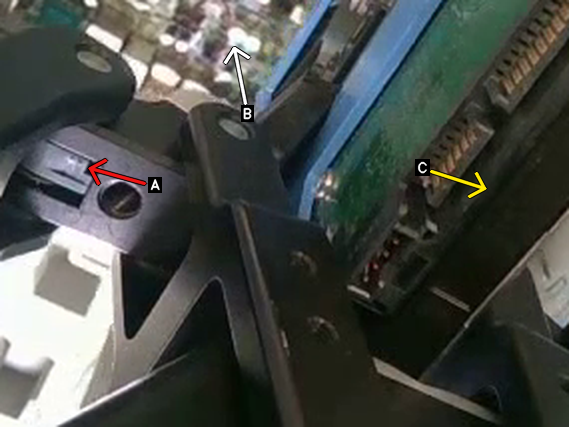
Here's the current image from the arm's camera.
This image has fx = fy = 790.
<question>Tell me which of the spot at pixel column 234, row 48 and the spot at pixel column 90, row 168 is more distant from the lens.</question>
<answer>the spot at pixel column 234, row 48</answer>
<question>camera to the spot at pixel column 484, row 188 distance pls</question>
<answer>roughly 10.1 cm</answer>
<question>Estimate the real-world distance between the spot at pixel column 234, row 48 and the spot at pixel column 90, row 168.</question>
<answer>roughly 32.8 cm</answer>
